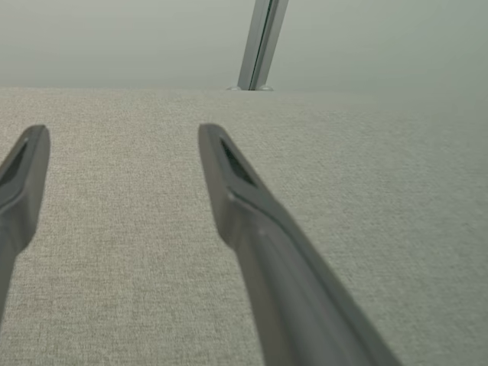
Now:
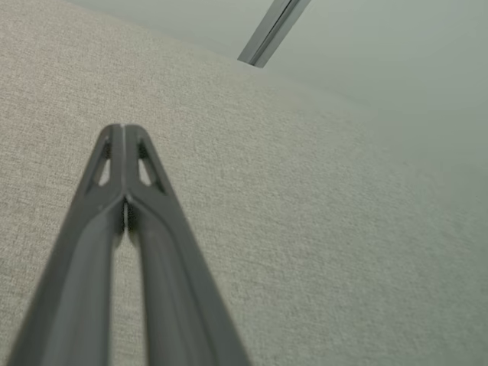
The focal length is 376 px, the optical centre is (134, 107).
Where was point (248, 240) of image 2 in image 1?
hidden
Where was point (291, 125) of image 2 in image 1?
[290, 141]
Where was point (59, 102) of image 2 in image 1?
[59, 190]
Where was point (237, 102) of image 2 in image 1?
[232, 134]
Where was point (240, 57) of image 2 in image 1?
[238, 84]
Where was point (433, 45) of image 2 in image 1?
[422, 10]
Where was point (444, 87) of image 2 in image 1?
[451, 45]
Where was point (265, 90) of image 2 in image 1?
[258, 114]
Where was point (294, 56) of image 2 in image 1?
[290, 64]
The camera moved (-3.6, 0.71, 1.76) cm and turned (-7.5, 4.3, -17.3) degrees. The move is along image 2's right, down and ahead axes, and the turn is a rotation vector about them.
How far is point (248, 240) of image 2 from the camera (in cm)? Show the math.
In image 1: hidden, so can't triangulate
Estimated depth ≈ 23.6 cm
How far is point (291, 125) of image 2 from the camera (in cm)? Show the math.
In image 1: (290, 141)
Lens distortion: small
Without the rotation = (290, 141) rotated by (7.5, -4.3, 17.3) degrees = (248, 131)
Shift in x = 248 - 291 = -43 px
Pixels from centre = 248 - 134 = 114 px
Depth = (focal length · move right - pixels from centre · move ahead) / shift = (376 · (-3.6) - 114 · 1.76) / (-43) = (-1353.6 - 200.64) / (-43) = -1554.24 / (-43) = 36.1 cm
